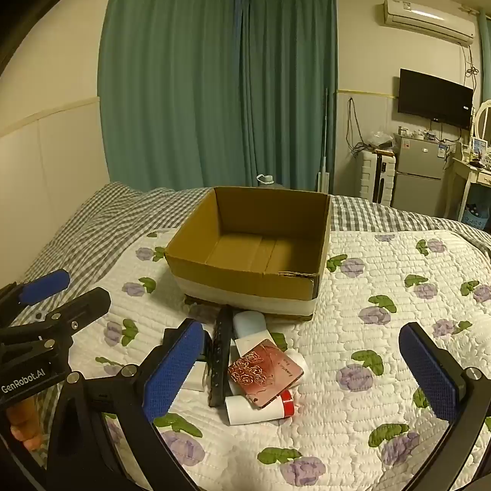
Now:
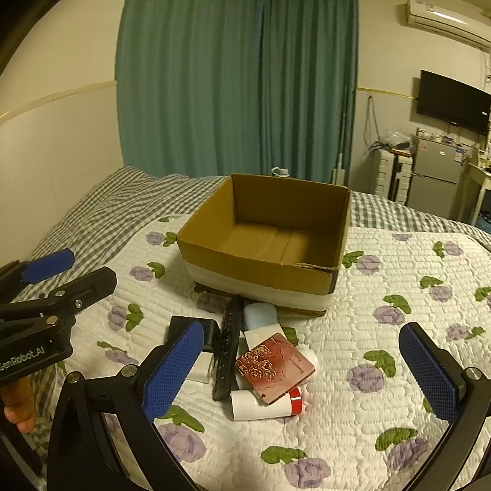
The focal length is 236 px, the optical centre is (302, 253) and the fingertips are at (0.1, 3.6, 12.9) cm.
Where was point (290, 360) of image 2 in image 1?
[279, 365]
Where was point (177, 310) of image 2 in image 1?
[169, 323]
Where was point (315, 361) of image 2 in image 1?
[304, 364]
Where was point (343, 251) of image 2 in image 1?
[326, 255]
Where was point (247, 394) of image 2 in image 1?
[241, 399]
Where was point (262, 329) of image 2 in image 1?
[252, 336]
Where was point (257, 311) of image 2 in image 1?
[246, 319]
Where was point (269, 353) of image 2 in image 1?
[259, 359]
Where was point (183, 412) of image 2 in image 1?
[181, 419]
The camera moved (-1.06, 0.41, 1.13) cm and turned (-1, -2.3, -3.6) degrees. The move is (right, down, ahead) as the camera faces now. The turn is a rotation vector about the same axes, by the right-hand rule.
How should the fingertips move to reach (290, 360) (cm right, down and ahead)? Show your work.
Match in image 1: (279, 365)
Lens distortion: too large to triangulate
Estimated depth: about 23.5 cm
Right of the camera: about -1.3 cm
Down from the camera: about 11.5 cm
Offset = (right, down, depth) - fingertips = (-1.3, 11.5, 23.5) - (0.1, 3.6, 12.9) = (-1.4, 7.9, 10.6) cm
If I closed now, would that point be between the fingertips? no
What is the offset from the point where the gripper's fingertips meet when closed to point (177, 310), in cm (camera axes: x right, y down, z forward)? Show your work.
Match in image 1: (169, 323)
Lens distortion: too large to triangulate
Estimated depth: about 30.4 cm
Right of the camera: about -18.4 cm
Down from the camera: about 8.3 cm
Offset = (right, down, depth) - fingertips = (-18.4, 8.3, 30.4) - (0.1, 3.6, 12.9) = (-18.5, 4.7, 17.5) cm
If I closed now, would that point be between the fingertips? no
